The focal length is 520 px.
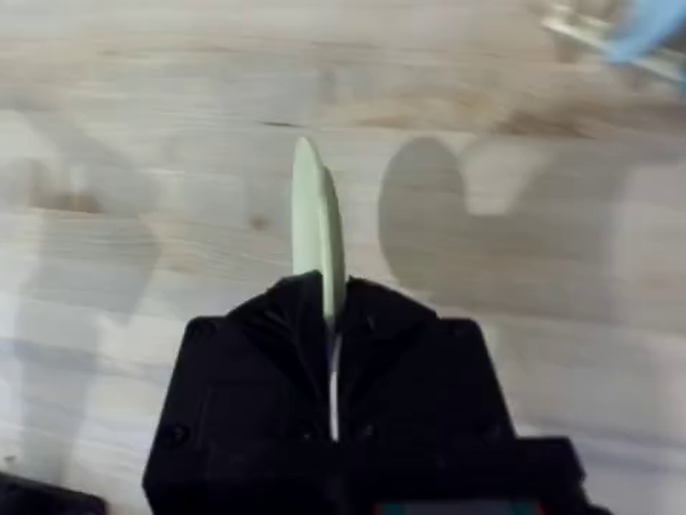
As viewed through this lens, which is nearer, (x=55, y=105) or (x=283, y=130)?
(x=283, y=130)

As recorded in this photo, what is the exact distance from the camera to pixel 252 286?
0.46 metres

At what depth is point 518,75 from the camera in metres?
0.39

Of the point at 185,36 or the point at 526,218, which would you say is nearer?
the point at 526,218

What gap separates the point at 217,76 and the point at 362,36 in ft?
0.42

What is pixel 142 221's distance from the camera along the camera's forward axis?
47.5 cm

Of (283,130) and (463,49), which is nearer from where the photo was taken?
(463,49)

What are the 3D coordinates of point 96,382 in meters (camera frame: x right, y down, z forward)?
(-0.243, 0.124, 0.510)

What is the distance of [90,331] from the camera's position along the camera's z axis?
50.4 centimetres

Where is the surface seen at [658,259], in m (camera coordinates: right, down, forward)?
(0.226, 0.001, 0.381)

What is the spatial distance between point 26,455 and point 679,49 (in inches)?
26.80

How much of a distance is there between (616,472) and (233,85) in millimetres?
436

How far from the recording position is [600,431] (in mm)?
408

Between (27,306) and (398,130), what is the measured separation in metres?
0.41

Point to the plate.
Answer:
(319, 236)

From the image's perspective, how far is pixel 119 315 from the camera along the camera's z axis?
0.49 metres

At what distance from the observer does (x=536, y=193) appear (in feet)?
1.29

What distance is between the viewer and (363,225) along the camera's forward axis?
42.8 cm
